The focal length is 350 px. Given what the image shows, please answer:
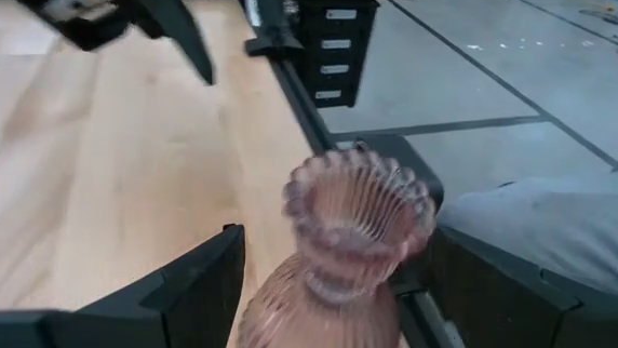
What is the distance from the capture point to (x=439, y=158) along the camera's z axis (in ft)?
5.483

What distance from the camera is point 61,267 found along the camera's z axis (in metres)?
0.163

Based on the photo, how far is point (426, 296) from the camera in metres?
0.166

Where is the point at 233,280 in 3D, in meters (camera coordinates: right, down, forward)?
(-0.020, 0.028, 0.092)

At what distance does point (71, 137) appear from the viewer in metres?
0.235

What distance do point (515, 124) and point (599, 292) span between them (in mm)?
2242

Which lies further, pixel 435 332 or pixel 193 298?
pixel 435 332

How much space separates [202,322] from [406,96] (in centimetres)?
215.6

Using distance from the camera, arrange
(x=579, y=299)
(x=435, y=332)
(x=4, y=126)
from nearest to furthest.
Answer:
(x=579, y=299)
(x=435, y=332)
(x=4, y=126)

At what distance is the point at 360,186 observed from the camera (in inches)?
3.88

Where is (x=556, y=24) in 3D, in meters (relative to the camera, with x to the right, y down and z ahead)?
(2.481, -1.497, 3.497)

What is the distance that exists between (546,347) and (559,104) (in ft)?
8.899

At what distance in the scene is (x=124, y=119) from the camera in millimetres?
255

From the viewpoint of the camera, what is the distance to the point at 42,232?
177mm

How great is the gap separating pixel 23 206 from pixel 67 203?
2.2 centimetres

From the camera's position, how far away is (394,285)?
16.7 centimetres

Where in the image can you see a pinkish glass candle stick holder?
(338, 254)
